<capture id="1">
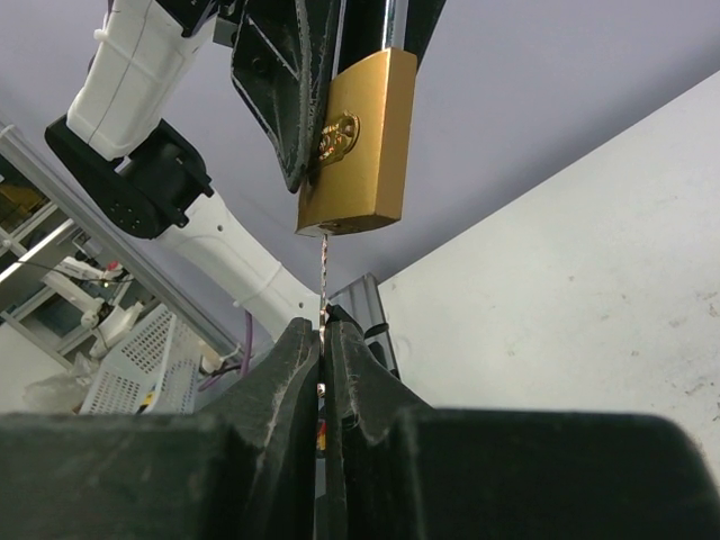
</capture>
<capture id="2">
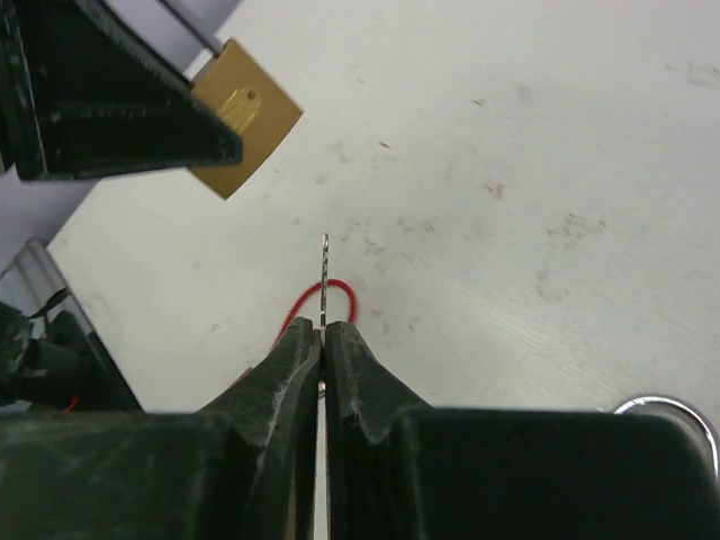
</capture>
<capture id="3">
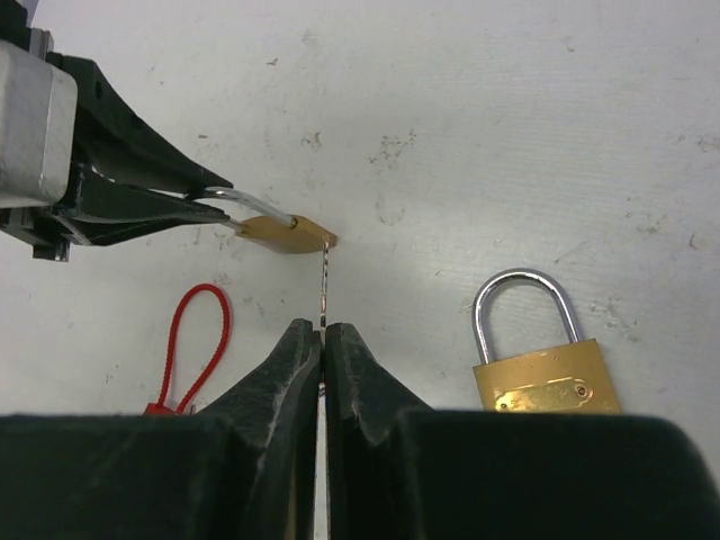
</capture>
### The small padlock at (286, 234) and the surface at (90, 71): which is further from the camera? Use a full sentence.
Between the small padlock at (286, 234) and the surface at (90, 71), the one lying at greater depth is the small padlock at (286, 234).

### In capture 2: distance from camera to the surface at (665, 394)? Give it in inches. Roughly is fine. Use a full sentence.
The depth at the surface at (665, 394) is 12 in.

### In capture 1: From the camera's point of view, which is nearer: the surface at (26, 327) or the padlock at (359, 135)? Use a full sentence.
Looking at the surface at (26, 327) and the padlock at (359, 135), the camera sits closer to the padlock at (359, 135).

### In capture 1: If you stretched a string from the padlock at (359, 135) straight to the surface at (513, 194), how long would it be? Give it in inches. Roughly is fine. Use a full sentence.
The actual distance between the padlock at (359, 135) and the surface at (513, 194) is close to 29 in.

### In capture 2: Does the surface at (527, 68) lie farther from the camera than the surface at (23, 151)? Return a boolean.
true

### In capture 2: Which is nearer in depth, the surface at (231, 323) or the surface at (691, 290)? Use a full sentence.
Depth-wise, of the surface at (231, 323) and the surface at (691, 290), the nearer is the surface at (691, 290).

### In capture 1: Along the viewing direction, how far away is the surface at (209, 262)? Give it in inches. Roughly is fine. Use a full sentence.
The surface at (209, 262) sits 19 in from the camera.

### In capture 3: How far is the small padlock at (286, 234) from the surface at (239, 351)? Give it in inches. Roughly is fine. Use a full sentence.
In the real scene, the small padlock at (286, 234) and the surface at (239, 351) are separated by 4 in, point to point.

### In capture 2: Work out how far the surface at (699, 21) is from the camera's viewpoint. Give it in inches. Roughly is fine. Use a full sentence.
Seen from the camera, the surface at (699, 21) lies at a depth of 15 in.

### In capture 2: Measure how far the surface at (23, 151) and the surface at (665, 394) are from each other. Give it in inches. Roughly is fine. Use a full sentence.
The direct distance between the surface at (23, 151) and the surface at (665, 394) works out to 14 in.

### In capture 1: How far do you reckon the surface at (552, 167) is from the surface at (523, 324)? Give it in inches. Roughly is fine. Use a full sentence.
The direct distance between the surface at (552, 167) and the surface at (523, 324) works out to 13 in.

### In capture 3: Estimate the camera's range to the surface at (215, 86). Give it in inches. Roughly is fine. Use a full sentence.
Seen from the camera, the surface at (215, 86) lies at a depth of 18 in.

